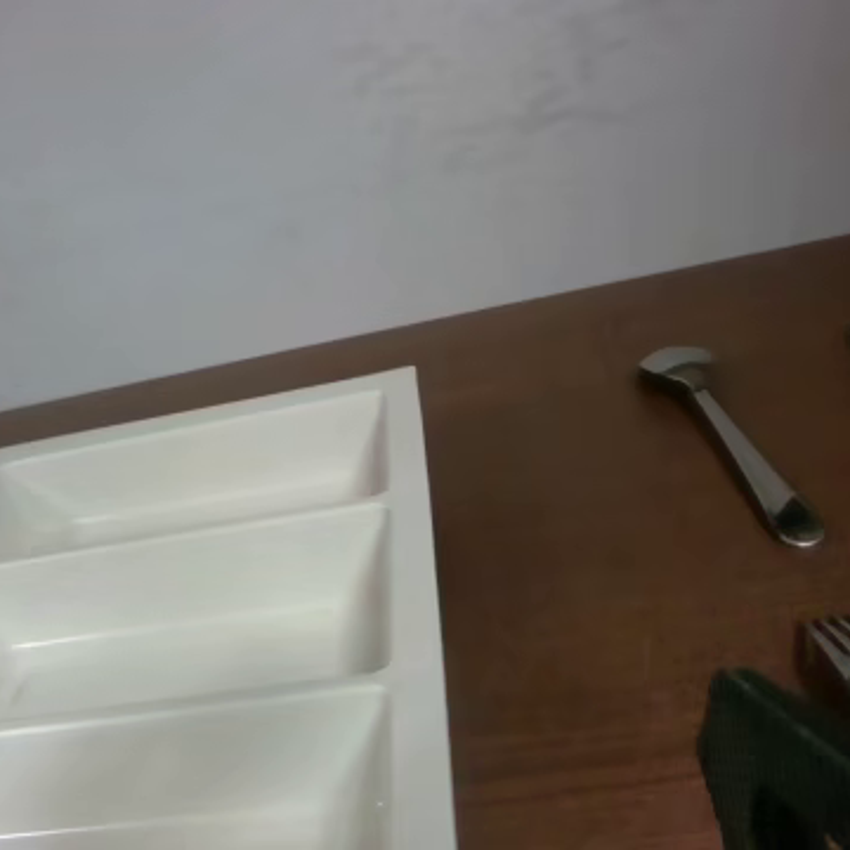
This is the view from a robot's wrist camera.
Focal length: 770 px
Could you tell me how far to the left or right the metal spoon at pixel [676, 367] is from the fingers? Looks like 7.9 in right.
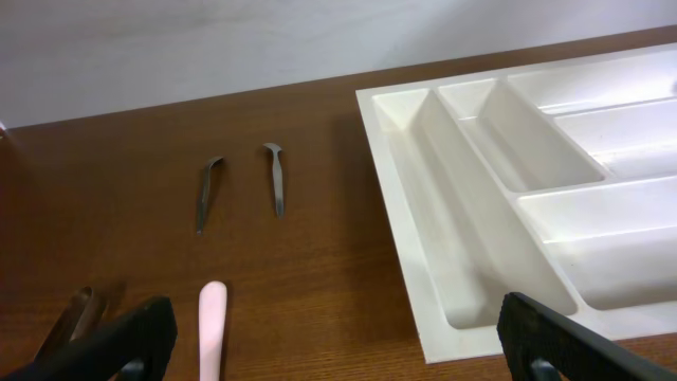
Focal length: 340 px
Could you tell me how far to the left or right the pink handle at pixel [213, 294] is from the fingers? Looks like 4.0 in left.
